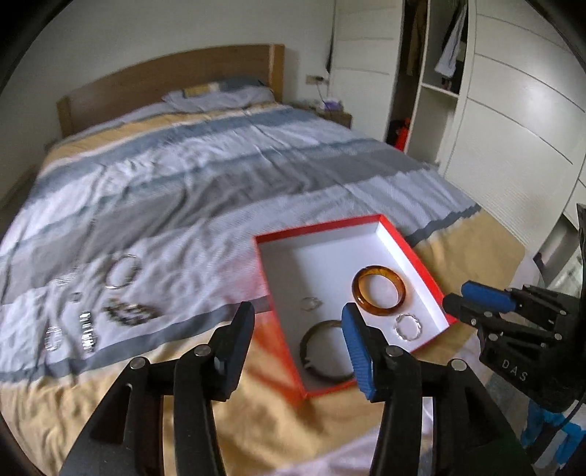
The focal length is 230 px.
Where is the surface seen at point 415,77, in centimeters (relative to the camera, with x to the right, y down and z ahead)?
(83.2, -122.6, 108.8)

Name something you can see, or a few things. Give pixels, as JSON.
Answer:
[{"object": "thin silver bangle", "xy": [123, 271]}, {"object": "amber bangle", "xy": [379, 291]}, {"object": "small ring", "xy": [311, 303]}, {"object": "beaded bracelet", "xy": [130, 311]}, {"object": "clear twisted bracelet", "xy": [407, 327]}, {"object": "dark bangle", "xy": [322, 353]}]

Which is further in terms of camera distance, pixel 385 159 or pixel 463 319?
pixel 385 159

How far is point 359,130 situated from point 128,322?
1900 millimetres

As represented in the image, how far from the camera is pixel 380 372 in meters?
0.065

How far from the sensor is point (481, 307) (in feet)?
0.402

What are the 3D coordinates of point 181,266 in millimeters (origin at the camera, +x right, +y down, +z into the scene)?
(-169, 25, 296)

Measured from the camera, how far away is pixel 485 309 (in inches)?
4.61

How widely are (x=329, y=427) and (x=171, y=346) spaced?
18.6cm

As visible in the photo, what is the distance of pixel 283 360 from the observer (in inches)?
8.51

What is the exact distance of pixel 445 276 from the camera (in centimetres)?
30.0

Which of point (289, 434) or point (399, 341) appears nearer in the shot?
point (289, 434)

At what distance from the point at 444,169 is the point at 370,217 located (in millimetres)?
1167

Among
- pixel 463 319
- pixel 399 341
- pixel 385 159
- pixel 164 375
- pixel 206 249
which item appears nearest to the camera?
pixel 164 375

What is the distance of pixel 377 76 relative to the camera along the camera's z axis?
1.205m

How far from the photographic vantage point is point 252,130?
0.780m

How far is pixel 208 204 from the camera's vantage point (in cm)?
40.2

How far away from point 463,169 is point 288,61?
1566 millimetres
